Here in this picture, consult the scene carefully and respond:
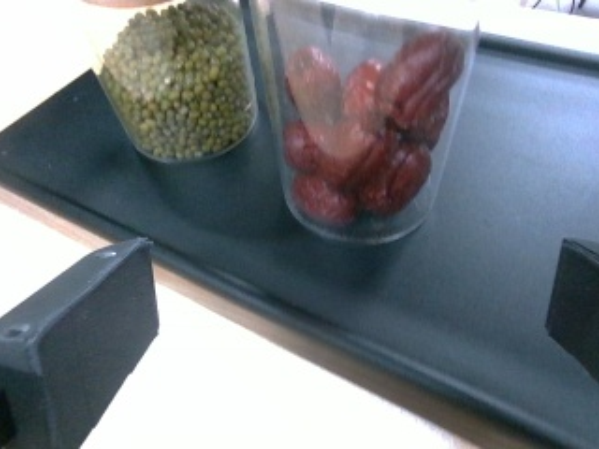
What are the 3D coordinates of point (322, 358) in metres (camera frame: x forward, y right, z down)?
(0.138, 0.008, 0.046)

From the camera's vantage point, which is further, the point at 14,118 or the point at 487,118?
the point at 14,118

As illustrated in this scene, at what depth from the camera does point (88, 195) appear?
0.598 feet

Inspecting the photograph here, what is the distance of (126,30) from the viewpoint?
15.2 centimetres

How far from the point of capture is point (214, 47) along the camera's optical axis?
162mm

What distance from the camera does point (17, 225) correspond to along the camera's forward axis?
18.7cm

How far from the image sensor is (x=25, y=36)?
29.5 cm

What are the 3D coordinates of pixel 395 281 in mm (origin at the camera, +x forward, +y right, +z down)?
(144, 35, 20)

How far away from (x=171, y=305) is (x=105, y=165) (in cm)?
8.1

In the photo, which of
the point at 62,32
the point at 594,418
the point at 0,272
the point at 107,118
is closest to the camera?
the point at 594,418

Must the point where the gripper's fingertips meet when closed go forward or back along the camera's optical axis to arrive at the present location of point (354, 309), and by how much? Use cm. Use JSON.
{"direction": "forward", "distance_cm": 2.8}

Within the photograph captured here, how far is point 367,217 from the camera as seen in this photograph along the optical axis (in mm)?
148

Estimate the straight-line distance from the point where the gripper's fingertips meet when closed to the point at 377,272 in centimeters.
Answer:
3.9

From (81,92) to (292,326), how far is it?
0.183 m

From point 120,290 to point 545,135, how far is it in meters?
0.185

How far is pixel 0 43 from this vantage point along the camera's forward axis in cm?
29.2

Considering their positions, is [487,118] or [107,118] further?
[107,118]

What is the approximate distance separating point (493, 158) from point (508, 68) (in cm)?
6.9

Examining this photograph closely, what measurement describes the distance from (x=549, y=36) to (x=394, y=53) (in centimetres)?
19.5

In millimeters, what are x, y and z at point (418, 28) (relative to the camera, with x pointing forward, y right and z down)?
(107, 32, -52)

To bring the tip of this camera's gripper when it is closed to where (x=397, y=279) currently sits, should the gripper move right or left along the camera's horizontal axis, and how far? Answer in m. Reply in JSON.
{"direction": "right", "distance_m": 0.022}

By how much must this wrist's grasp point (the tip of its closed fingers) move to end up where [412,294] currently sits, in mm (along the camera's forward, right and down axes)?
(29, 26, 16)

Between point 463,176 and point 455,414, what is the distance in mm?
94

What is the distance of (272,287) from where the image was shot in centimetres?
14.7

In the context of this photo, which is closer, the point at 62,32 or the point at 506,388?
the point at 506,388

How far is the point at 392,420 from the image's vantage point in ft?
0.408

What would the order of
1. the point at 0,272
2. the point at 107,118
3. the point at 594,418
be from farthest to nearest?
the point at 107,118 → the point at 0,272 → the point at 594,418
